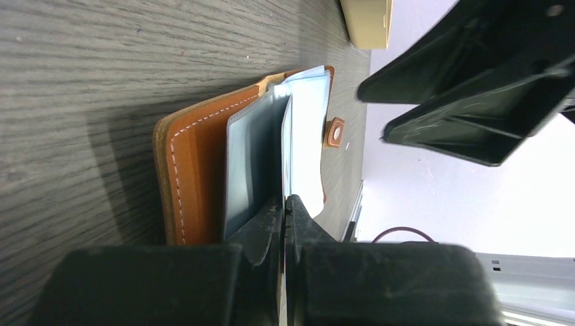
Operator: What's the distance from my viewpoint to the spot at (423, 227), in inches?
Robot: Maybe 29.0 in.
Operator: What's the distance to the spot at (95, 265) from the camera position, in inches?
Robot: It's about 1.3 in away.
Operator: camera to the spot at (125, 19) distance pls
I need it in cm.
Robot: It's 6.6 cm away.
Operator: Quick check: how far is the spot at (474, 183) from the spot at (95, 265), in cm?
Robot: roughly 77.9 cm
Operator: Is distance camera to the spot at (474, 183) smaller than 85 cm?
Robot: yes
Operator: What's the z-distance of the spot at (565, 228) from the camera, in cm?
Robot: Somewhere near 62.5 cm.
